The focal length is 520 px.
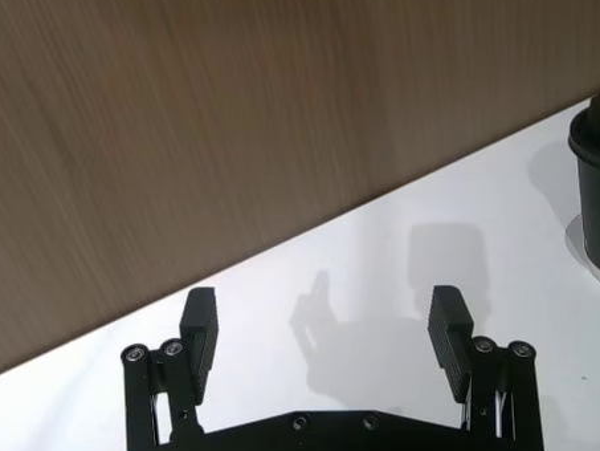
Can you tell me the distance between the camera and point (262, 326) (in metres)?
0.346

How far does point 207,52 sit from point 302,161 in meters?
0.113

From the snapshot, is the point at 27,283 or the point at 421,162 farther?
the point at 421,162

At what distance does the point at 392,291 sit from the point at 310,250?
8.3 cm

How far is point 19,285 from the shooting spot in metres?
0.346

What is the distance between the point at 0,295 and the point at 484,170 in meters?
0.382

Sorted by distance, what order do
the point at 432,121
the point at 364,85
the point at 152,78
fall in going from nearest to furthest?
the point at 152,78 < the point at 364,85 < the point at 432,121

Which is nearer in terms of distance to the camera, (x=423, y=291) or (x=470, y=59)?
(x=423, y=291)

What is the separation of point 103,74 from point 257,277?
175 millimetres

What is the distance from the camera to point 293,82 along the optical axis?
0.371 m

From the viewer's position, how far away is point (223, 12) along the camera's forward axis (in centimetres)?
32.7

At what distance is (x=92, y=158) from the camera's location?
33.1 cm

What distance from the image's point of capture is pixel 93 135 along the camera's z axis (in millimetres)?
325

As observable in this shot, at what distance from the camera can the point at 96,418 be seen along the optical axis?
0.315m

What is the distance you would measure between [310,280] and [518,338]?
143mm

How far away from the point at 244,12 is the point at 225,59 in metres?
0.032

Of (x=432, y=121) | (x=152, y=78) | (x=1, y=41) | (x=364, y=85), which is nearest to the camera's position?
(x=1, y=41)

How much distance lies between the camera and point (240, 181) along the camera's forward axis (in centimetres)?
38.7

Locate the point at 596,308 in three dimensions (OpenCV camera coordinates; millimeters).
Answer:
(170, 47, 299)

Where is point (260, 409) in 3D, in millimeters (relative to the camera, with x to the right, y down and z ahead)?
(-22, 101, 293)

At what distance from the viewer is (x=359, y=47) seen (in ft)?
1.254

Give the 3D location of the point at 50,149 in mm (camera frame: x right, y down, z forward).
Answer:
(-153, -47, 317)

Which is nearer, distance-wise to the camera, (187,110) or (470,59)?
(187,110)
